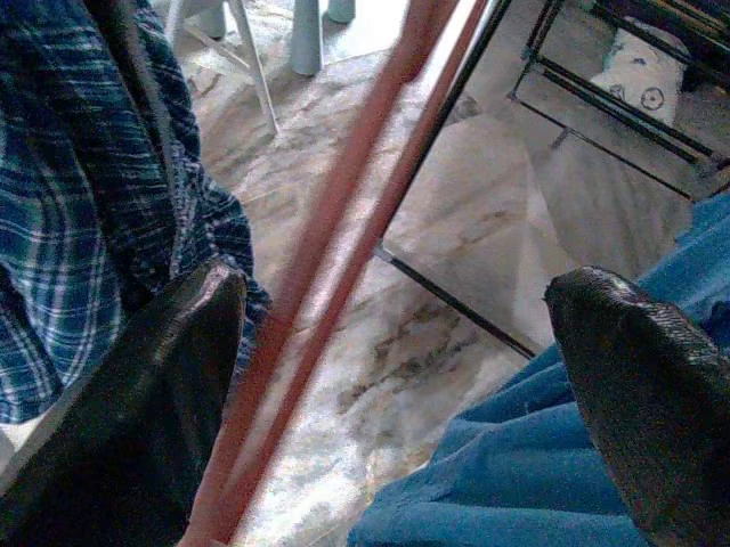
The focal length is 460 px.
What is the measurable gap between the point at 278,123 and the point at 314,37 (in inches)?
8.08

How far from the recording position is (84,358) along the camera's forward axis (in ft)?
0.72

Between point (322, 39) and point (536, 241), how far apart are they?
71.1 centimetres

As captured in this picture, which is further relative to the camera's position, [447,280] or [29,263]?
[447,280]

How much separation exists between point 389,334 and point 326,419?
191 millimetres

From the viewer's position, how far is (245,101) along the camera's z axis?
3.355 feet

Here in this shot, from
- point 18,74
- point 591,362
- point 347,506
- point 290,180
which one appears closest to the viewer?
point 591,362

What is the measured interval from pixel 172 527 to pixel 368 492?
0.77 m

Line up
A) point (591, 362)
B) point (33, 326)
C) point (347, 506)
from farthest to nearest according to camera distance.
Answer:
point (347, 506) > point (33, 326) > point (591, 362)

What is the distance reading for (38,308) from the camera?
0.20 metres

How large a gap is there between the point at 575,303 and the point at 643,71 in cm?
128.1

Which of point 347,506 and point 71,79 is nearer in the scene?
point 71,79

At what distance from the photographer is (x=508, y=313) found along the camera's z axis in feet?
2.93

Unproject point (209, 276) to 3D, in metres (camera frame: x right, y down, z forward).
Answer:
(-0.029, 0.001, 0.084)

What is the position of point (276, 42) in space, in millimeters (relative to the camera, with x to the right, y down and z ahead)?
(-219, -553, 1111)

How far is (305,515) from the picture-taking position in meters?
0.73

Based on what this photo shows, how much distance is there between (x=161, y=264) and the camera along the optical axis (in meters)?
0.24

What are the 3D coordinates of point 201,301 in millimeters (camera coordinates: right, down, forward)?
(-27, 5, 75)

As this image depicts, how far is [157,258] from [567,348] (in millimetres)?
213

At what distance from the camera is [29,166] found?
0.17 m

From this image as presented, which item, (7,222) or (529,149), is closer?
(7,222)

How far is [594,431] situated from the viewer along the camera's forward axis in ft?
0.27

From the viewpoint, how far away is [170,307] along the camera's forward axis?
2.87 inches
